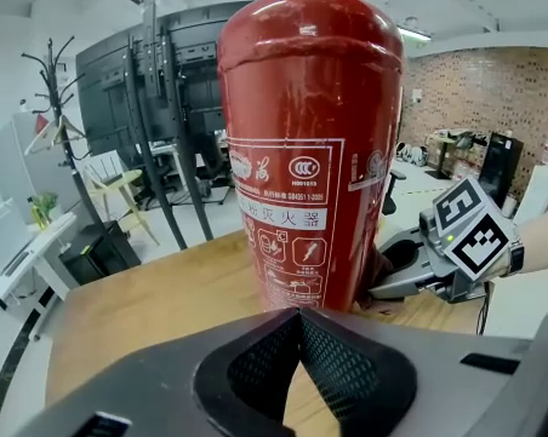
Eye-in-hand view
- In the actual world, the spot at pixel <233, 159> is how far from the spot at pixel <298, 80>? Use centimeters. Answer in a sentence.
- The direct distance between the spot at pixel <233, 159> and the spot at pixel <298, 80> works out to 6.5 cm.
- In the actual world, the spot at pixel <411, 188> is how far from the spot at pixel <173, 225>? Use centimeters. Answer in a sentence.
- The direct distance between the spot at pixel <411, 188> and the spot at pixel <173, 225> works out to 301.4 cm.
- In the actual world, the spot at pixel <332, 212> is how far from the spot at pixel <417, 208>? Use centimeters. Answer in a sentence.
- The direct distance between the spot at pixel <332, 212> and the spot at pixel <417, 208> works out to 247.0 cm.
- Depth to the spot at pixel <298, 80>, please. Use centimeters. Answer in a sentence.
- The scene depth at the spot at pixel <298, 80> is 6.7 cm.
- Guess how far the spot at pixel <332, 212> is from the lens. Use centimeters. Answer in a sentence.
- The spot at pixel <332, 212> appears at a camera distance of 10.1 cm.
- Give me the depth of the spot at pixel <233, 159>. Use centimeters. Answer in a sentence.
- The camera sees the spot at pixel <233, 159> at a depth of 11.6 cm.
